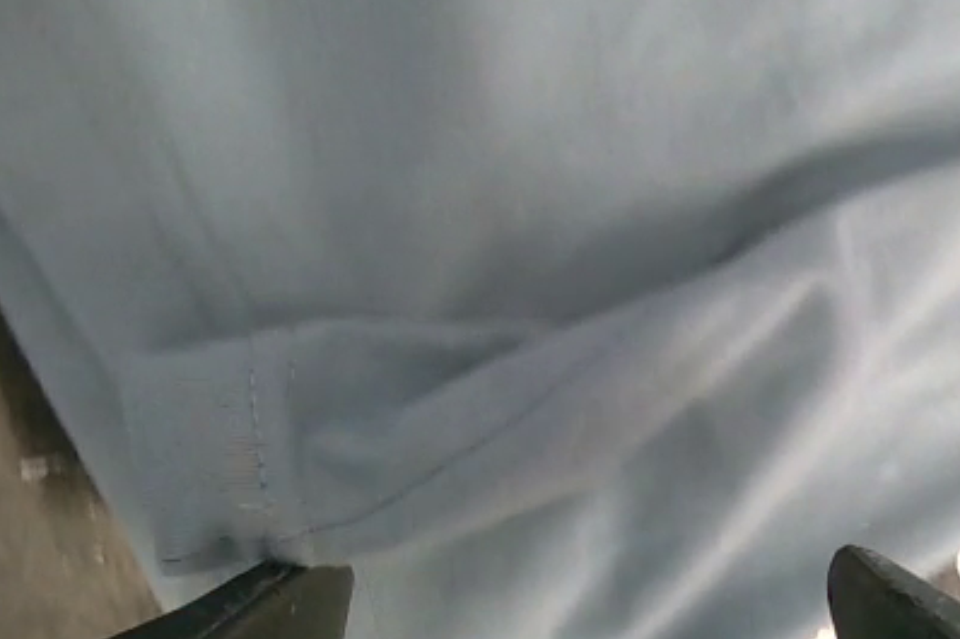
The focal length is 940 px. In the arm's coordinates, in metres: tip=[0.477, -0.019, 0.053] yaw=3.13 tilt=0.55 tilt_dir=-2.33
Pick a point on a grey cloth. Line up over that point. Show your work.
Grey cloth: pixel (565, 244)
Where the gripper would land: (547, 510)
Gap right in the picture ~ 0.009 m
Gap up in the picture ~ 0.043 m
Picture right, in the arm's axes = (cos(yaw), sin(yaw)) = (cos(3.13), sin(3.13)) = (-1.000, 0.012)
Picture up, in the arm's axes = (-sin(yaw), cos(yaw)) = (-0.012, -1.000)
Move = gap right * picture right + gap up * picture up = 0.009 * (-1.000, 0.012) + 0.043 * (-0.012, -1.000) = (-0.010, -0.043) m
Goal = tip + move = (0.477, -0.019) + (-0.010, -0.043) = (0.467, -0.062) m
Distance to move = sqrt((-0.010)**2 + (-0.043)**2) = 0.044 m
Lined up before the move (within 0.02 m)? 0.044 >= 0.02, so no
